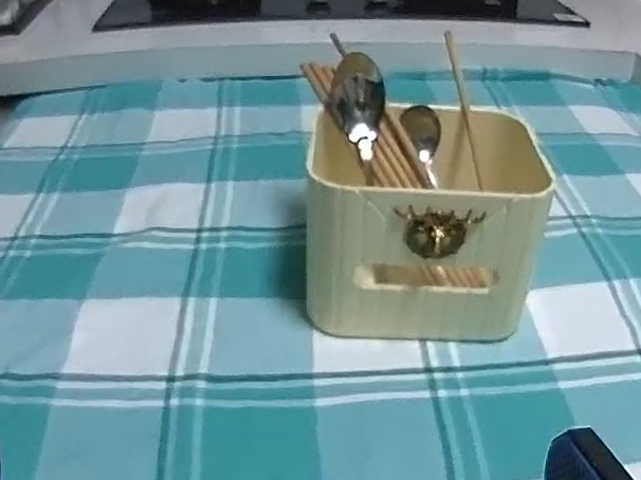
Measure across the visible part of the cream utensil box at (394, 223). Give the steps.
Physical span ≈ 15.4 cm
Endpoints: (307, 222), (545, 225)
Span in the image = √((545 − 307)² + (225 − 222)²) = 238 px
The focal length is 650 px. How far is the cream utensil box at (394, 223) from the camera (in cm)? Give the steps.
Distance = focal length × physical span / span in the image = 650 × 15.4 / 238 = 42.1 cm
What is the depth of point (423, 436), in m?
0.386
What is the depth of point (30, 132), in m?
0.750
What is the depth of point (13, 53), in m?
0.836
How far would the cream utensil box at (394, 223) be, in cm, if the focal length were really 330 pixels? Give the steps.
Distance = focal length × physical span / span in the image = 330 × 15.4 / 238 = 21.4 cm
